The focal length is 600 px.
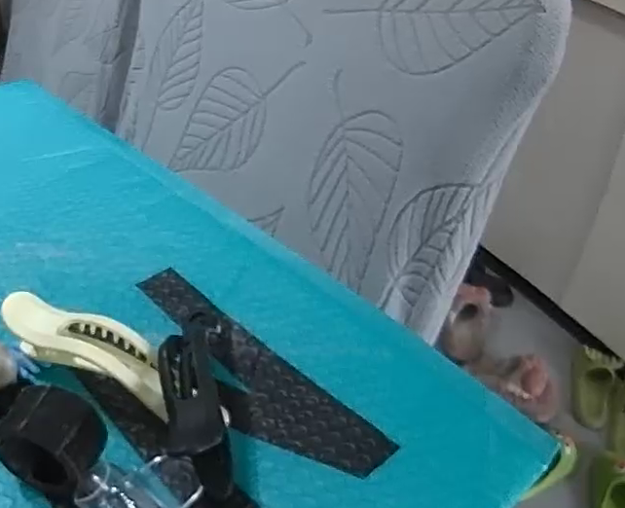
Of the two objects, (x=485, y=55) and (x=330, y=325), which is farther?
(x=485, y=55)

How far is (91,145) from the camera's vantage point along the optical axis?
17.67 inches

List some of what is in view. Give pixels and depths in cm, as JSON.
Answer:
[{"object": "black clip", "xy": [196, 401], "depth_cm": 22.2}]

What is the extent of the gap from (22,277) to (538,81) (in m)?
0.345

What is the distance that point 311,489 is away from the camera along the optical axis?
22.5cm

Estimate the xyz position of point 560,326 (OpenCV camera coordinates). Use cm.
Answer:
(70.5, 16.8, 157.7)

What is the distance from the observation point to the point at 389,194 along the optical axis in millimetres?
448

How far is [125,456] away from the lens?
231 mm

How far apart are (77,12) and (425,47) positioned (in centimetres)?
59.7

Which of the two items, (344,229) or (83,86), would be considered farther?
(83,86)

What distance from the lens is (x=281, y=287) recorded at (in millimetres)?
327

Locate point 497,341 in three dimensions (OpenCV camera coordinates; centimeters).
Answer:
(48.5, 20.1, 148.6)

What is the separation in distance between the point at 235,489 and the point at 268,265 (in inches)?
5.76

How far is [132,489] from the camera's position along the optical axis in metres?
0.198

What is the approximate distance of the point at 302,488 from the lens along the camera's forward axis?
226 mm

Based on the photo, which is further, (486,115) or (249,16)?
(249,16)

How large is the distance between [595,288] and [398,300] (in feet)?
3.861

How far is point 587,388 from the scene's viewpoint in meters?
1.376
